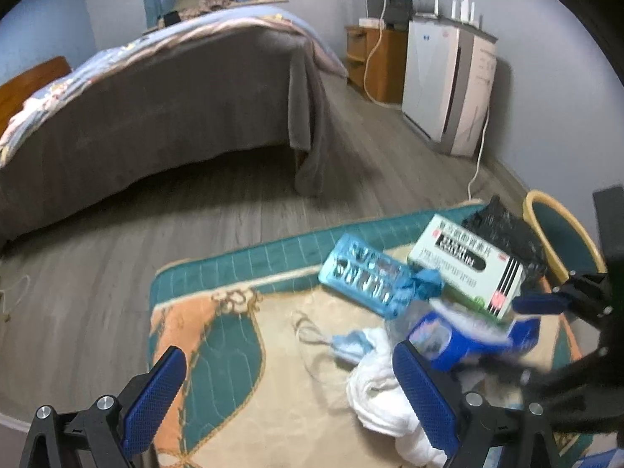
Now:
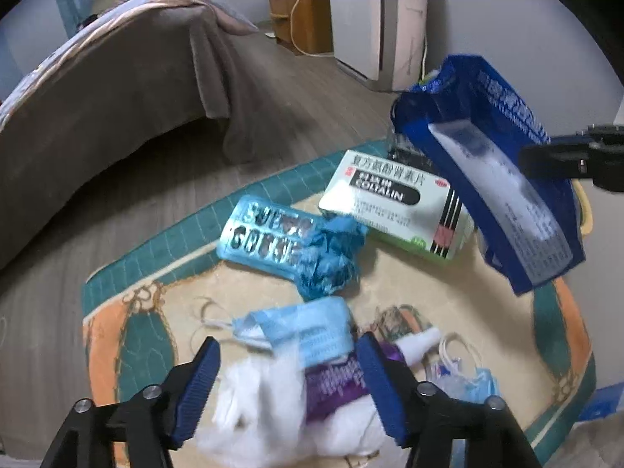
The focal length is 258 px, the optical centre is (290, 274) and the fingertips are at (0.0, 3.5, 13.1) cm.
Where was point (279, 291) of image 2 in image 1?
[367, 320]
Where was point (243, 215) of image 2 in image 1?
[345, 250]
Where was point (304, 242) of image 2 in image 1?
[394, 284]
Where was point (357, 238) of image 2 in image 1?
[438, 289]
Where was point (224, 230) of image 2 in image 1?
[328, 260]
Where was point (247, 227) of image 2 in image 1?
[348, 261]
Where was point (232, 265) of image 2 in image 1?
[328, 291]
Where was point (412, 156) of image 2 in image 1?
[481, 229]
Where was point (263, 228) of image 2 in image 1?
[362, 265]
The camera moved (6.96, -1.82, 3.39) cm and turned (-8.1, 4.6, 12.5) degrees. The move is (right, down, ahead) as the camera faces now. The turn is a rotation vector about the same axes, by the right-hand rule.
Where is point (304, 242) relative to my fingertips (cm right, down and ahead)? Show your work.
In image 1: (394, 284)
Lens distortion: too large to triangulate
Depth ~ 21.2 cm
Right of the camera = (x - centre x) * depth / focal length = (304 - 290) * 21.2 / 258 = 1.2 cm
Down from the camera = (y - centre y) * depth / focal length = (242 - 274) * 21.2 / 258 = -2.6 cm
Offset = (right, down, depth) - fingertips = (1.2, -2.6, 21.2) - (0.0, 3.5, 13.1) = (1.2, -6.1, 8.1) cm
Between the fingers? no
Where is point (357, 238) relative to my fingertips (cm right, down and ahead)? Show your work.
In image 1: (438, 289)
Lens distortion: too large to triangulate
Depth ~ 19.7 cm
Right of the camera ~ 5.3 cm
Down from the camera ~ -2.8 cm
Offset = (right, down, depth) - fingertips = (5.3, -2.8, 19.7) - (0.0, 3.5, 13.1) = (5.3, -6.3, 6.6) cm
Between the fingers? no
